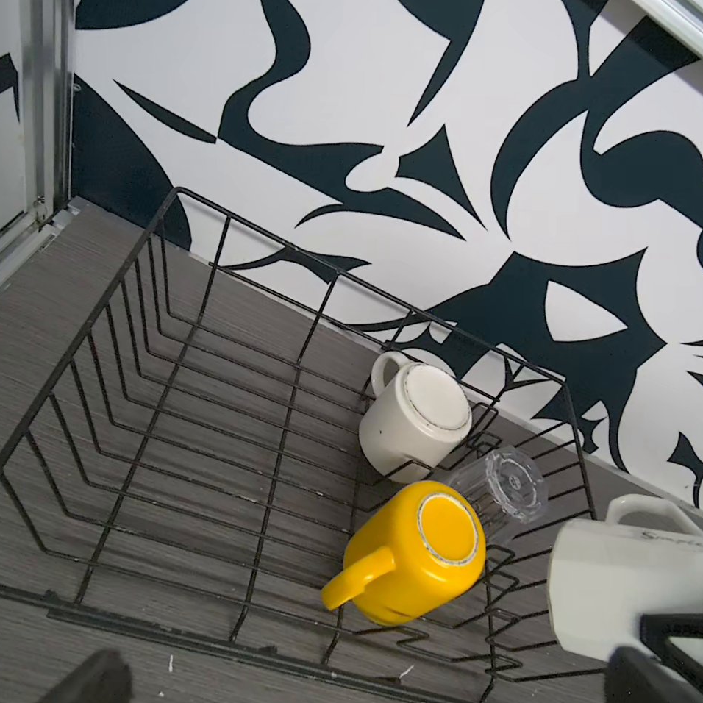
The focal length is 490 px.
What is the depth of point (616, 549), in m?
0.293
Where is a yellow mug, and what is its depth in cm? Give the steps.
Position in the image: (414, 557)
Edges: (361, 611), (469, 503)
Size in the image = sqrt((469 - 361)^2 + (611 - 503)^2) = 153 px
True size: about 11.2 cm
Distance = focal length * true size / size in the image = 490 * 11.2 / 153 = 35.9 cm
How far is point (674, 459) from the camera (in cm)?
75.0
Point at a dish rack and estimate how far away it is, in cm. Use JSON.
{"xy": [179, 489], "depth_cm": 40.2}
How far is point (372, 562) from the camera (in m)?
0.330
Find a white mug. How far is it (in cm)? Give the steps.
Position in the image: (414, 425)
Edges: (390, 477), (433, 366)
Size in the image = sqrt((433 - 390)^2 + (477 - 366)^2) = 119 px
True size: about 10.5 cm
Distance = focal length * true size / size in the image = 490 * 10.5 / 119 = 43.2 cm
